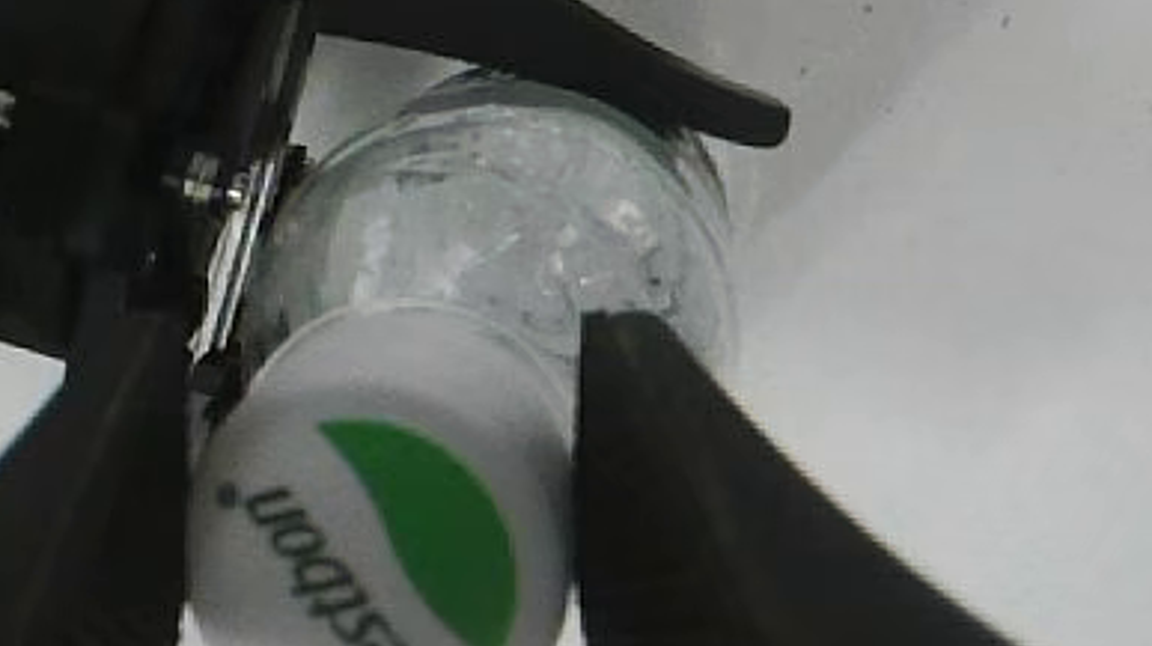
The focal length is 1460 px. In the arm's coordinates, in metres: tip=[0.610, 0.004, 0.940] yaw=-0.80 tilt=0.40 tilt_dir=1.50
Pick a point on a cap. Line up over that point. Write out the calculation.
Cap: at (382, 573)
Where the gripper would land: (389, 426)
Error right in the picture ~ 0.004 m
Error up in the picture ~ -0.006 m
Picture right, in the arm's axes = (cos(yaw), sin(yaw)) = (cos(-0.80), sin(-0.80)) = (0.697, -0.717)
Picture up, in the arm's axes = (-sin(yaw), cos(yaw)) = (0.717, 0.697)
Move = error right * picture right + error up * picture up = 0.004 * (0.697, -0.717) + (-0.006) * (0.717, 0.697) = (-0.002, -0.007) m
Goal = tip + move = (0.610, 0.004) + (-0.002, -0.007) = (0.608, -0.003) m
Distance to move = sqrt((-0.002)**2 + (-0.007)**2) = 0.007 m
Lined up to begin with (within 0.02 m)? 0.007 < 0.02, so yes
